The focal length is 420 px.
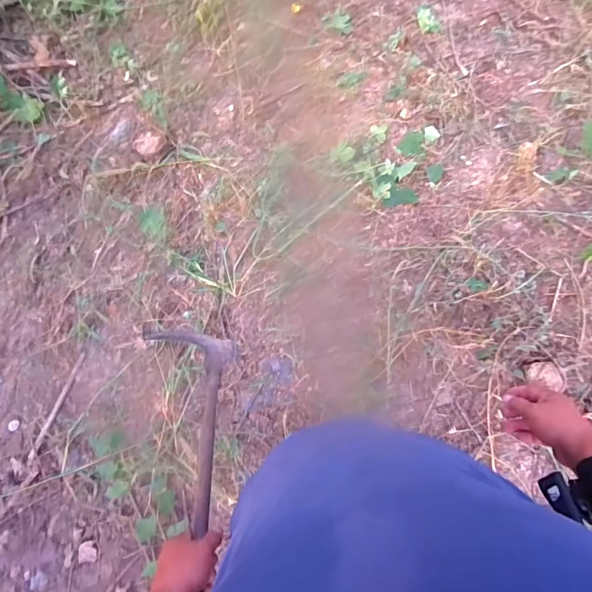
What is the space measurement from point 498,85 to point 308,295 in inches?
43.18

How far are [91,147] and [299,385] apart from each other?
3.721 feet

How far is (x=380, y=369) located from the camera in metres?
1.290

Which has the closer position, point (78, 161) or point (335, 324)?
point (335, 324)

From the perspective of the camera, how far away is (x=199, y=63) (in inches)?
62.09

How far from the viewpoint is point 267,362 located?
1.345m

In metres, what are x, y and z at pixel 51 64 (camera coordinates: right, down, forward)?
(-0.911, -0.860, 1.549)

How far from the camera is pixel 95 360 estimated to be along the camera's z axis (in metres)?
1.342

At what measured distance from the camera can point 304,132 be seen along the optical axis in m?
1.514

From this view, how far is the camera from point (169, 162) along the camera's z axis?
4.779 feet

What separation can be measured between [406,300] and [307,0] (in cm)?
133.6

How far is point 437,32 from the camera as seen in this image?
64.09 inches

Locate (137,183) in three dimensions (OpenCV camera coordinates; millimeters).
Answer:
(-558, -398, 1467)

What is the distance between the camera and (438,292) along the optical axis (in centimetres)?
135.0

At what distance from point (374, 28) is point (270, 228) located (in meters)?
0.958

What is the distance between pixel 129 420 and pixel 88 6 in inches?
60.07

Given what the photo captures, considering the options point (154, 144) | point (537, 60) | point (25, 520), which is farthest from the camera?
point (537, 60)

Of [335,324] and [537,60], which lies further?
[537,60]

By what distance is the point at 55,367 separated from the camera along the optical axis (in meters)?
1.331

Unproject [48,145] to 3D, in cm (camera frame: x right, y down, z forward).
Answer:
(-90.4, -55.0, 151.9)

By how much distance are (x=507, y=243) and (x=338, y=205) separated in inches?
23.05

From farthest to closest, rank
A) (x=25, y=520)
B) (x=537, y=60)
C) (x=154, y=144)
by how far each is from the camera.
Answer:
(x=537, y=60), (x=154, y=144), (x=25, y=520)
